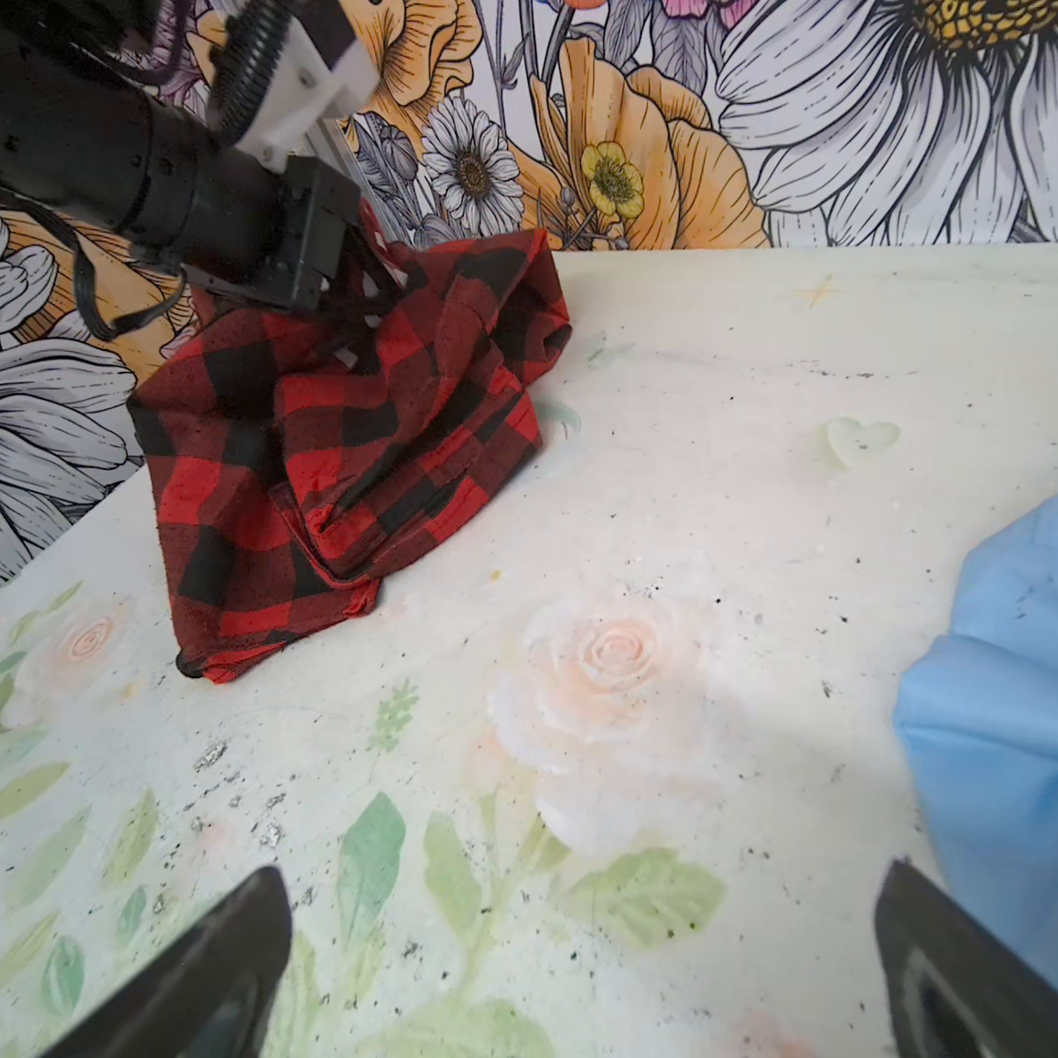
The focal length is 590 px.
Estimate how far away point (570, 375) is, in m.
0.412
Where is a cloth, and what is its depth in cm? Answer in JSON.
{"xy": [324, 468], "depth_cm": 32.3}
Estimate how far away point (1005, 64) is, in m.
0.317
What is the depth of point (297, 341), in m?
0.348
